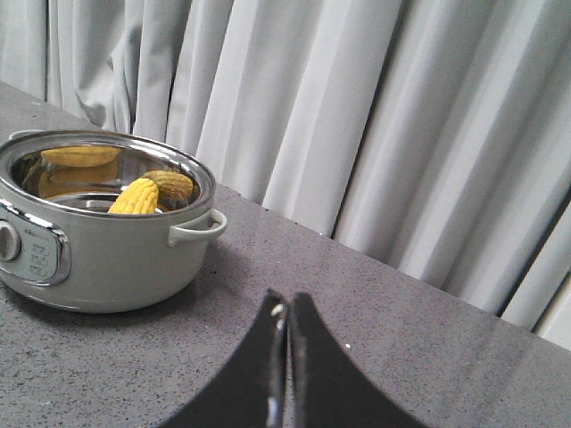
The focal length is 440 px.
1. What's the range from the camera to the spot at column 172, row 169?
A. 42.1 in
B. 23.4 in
B
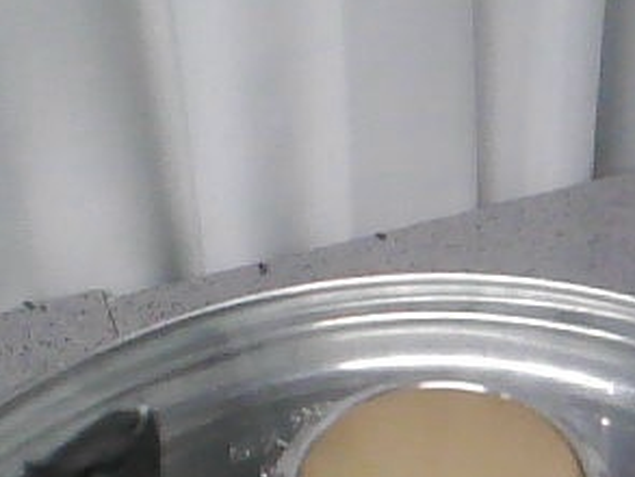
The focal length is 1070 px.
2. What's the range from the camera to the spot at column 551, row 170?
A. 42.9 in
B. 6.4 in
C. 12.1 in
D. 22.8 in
D
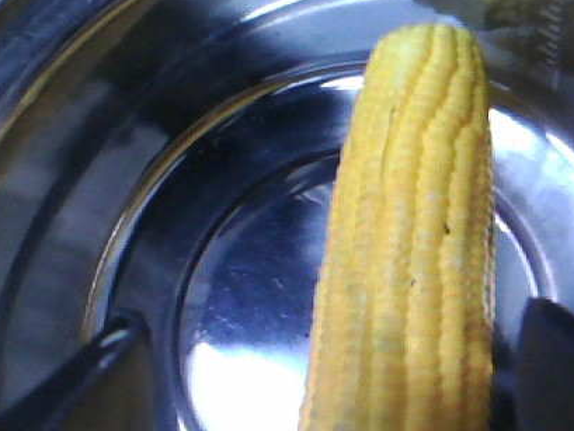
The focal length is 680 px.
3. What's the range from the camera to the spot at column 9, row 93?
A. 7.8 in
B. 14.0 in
A
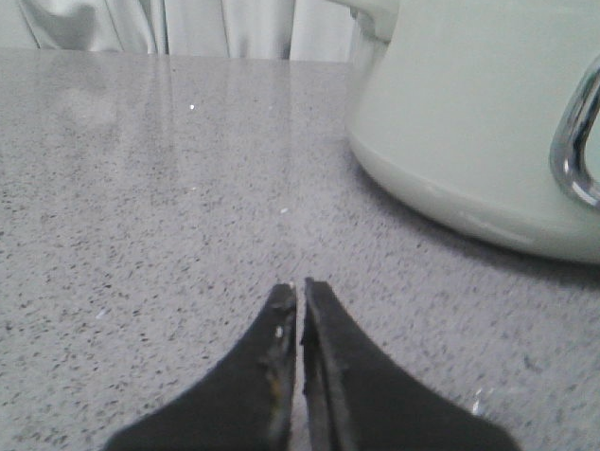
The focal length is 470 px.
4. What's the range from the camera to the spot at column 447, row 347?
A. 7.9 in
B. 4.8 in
A
